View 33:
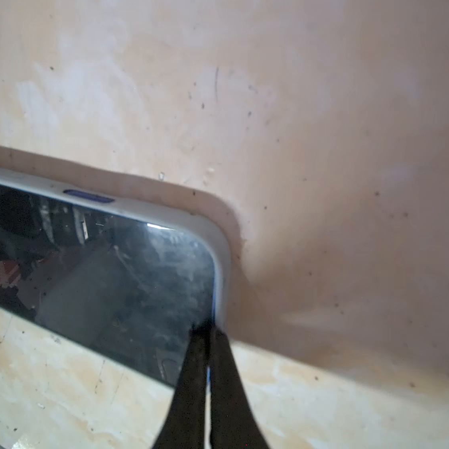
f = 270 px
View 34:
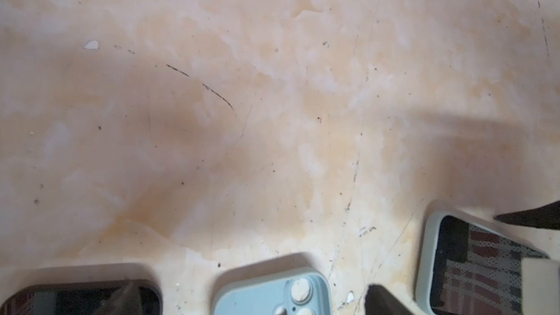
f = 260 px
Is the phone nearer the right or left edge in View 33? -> Left.
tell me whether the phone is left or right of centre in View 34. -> Right.
